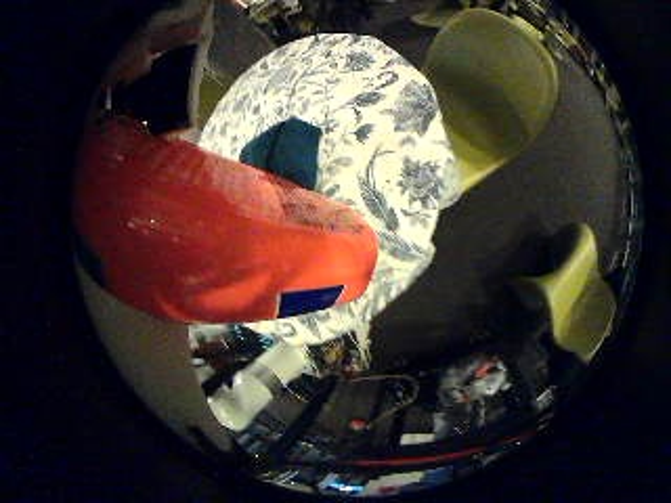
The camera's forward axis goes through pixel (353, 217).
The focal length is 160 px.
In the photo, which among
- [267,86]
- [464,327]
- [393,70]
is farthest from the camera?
[464,327]

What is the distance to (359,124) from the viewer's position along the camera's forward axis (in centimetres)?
25.8

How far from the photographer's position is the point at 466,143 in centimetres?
48.3

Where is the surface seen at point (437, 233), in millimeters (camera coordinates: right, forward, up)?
(495, 919, -149)

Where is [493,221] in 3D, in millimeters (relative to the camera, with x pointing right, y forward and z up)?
(871, 814, -74)

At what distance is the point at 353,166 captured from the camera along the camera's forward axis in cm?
25.7

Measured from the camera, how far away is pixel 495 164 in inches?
16.93

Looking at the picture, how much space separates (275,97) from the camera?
335 mm

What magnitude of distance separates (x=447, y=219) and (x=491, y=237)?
1.110 feet

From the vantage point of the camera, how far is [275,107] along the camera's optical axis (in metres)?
0.329

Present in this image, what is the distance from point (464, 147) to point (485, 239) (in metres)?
0.689

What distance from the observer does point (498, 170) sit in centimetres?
80.7

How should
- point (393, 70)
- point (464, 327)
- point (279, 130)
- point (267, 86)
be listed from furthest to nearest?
point (464, 327) → point (267, 86) → point (393, 70) → point (279, 130)

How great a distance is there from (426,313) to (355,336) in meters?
0.524

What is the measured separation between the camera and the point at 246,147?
182 mm

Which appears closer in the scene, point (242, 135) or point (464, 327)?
point (242, 135)

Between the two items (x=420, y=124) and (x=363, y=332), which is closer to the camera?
(x=420, y=124)

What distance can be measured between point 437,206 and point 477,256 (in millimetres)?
950

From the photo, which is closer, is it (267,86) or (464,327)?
(267,86)

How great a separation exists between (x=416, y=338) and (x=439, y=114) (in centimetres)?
133.1

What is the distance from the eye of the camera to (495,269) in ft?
2.598

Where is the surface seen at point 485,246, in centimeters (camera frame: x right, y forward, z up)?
(81.8, 82.6, -23.5)

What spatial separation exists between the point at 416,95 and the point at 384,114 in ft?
0.226
